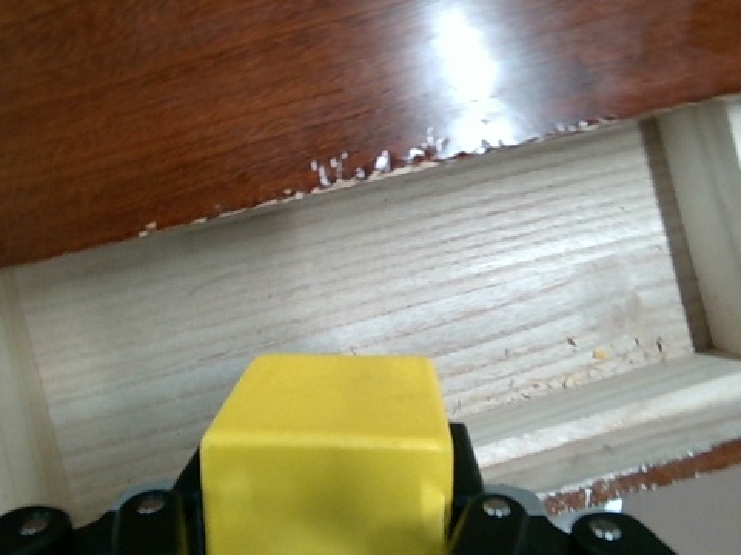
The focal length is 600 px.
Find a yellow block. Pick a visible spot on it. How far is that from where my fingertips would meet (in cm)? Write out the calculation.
Where the fingertips would meet: at (343, 455), depth ≈ 16.4 cm
Yellow block: at (328, 452), depth ≈ 11.2 cm
Forward = object depth − fingertip depth = 11.2 − 16.4 = -5.2 cm
Right of the fingertips ≈ 0.1 cm
Down from the fingertips ≈ -2.0 cm
Total distance = √(forward² + right² + down²) = √((-5.2)² + 0.1² + (-2.0)²) = 5.6 cm
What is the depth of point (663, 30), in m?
0.190
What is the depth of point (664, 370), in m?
0.265
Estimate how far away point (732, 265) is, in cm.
24.9
